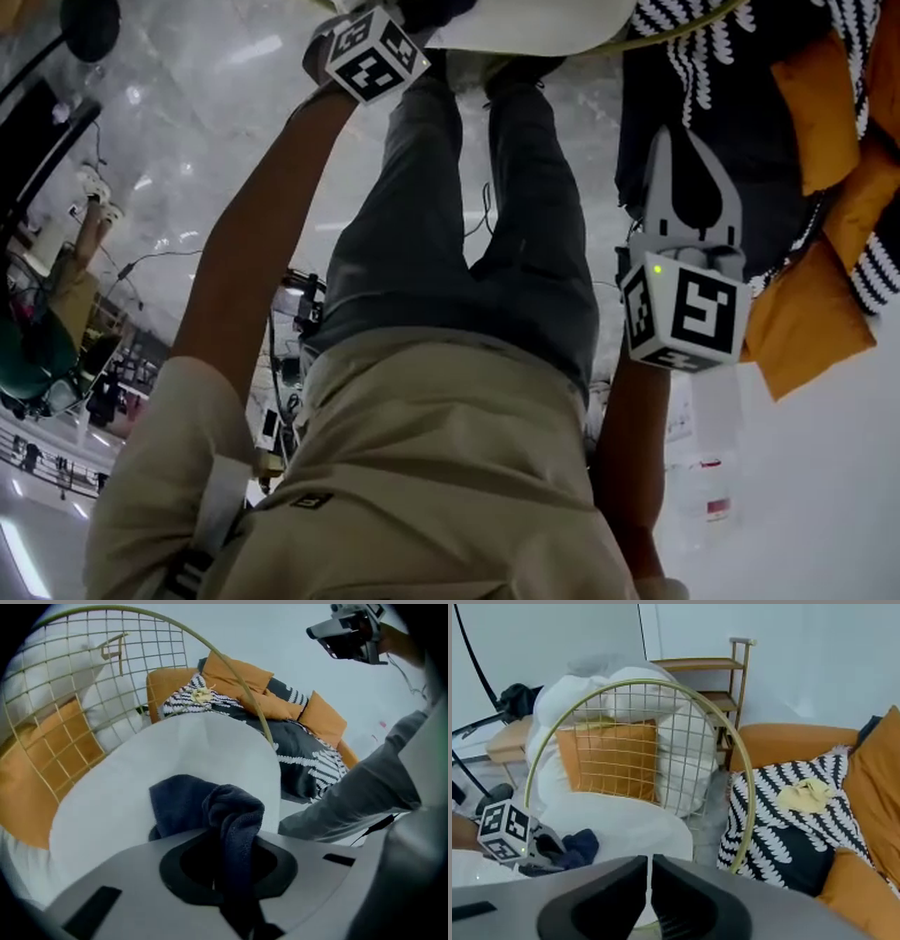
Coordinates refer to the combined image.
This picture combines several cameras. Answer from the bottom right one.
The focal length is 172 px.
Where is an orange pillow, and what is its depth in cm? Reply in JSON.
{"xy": [610, 760], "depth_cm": 66.9}
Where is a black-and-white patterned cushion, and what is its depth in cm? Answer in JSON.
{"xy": [791, 814], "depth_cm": 45.4}
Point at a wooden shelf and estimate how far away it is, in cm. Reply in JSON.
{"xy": [720, 700], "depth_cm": 95.5}
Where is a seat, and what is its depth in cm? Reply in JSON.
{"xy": [630, 837], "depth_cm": 40.0}
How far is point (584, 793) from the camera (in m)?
0.500
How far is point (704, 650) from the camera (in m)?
0.909
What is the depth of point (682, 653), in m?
0.942
